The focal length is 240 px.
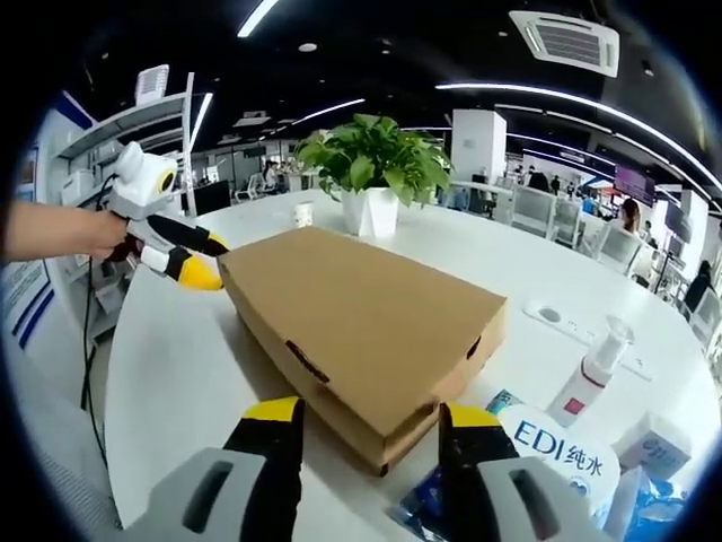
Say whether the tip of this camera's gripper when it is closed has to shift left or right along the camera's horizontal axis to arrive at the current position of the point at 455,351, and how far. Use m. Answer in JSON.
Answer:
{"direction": "right", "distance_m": 0.034}

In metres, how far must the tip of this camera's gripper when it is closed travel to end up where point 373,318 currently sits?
0.044

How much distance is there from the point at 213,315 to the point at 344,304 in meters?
0.260

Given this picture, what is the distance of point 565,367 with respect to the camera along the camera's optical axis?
21.4 cm

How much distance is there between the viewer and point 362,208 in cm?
54.6

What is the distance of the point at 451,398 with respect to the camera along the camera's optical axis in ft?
0.404

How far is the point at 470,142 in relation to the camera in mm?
4379

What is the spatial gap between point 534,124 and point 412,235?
648.4cm

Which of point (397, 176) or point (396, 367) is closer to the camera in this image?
point (396, 367)

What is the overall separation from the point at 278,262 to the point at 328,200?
39.15 inches

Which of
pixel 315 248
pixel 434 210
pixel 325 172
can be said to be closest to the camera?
pixel 315 248

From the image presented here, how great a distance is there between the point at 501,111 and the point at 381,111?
2.927 m

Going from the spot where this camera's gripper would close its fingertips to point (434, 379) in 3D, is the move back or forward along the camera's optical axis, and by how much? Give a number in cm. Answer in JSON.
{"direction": "back", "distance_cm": 2.3}

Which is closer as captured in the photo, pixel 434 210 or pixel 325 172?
pixel 325 172

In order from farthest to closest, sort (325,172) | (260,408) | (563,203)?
(563,203) → (325,172) → (260,408)

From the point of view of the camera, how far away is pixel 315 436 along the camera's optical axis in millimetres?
166

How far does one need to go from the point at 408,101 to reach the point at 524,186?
13.360 feet

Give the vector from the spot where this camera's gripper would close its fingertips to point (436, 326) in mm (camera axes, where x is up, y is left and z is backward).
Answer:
(35, -27, -11)

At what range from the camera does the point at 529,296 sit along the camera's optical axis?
1.178 ft

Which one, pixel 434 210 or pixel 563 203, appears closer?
pixel 434 210

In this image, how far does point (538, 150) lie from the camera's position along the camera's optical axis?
4.428 meters

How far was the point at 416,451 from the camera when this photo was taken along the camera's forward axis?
15.5cm

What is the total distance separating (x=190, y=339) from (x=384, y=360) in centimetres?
28.9

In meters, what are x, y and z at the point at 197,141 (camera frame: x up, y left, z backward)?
(4.082, 4.700, -4.184)

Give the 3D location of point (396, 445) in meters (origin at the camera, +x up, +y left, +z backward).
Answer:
(-0.070, -0.011, -0.092)

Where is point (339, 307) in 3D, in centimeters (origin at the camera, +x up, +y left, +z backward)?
(-1.0, 2.2, -15.9)

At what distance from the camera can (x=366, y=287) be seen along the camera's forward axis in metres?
0.179
